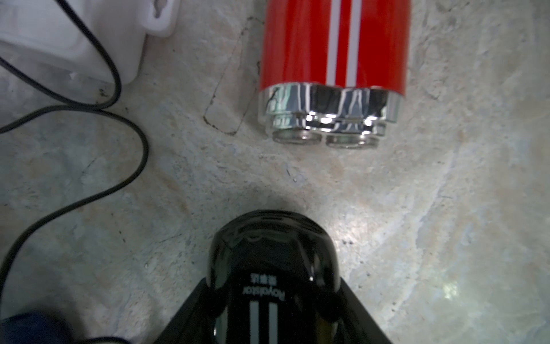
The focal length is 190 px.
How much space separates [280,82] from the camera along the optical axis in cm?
7.0

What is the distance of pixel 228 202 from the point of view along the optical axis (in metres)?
0.10

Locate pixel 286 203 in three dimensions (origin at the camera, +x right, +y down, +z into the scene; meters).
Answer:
(0.008, 0.014, 0.102)

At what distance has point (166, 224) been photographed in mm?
103

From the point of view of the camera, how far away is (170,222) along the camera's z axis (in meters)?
0.10

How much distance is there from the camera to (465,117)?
98mm

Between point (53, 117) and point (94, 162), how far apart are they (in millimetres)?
30

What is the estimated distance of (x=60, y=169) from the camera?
10.2cm

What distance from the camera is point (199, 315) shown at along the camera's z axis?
67 mm

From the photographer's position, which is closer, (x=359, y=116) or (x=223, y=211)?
(x=359, y=116)

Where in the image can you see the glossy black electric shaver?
[272, 253]

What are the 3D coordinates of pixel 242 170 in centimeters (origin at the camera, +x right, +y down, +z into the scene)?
(-1.5, -0.2, 10.1)

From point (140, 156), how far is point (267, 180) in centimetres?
6.8

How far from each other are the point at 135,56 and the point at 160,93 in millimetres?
17

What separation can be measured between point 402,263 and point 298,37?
0.11 m

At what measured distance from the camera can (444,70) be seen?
0.10 meters

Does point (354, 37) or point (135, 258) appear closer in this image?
point (354, 37)
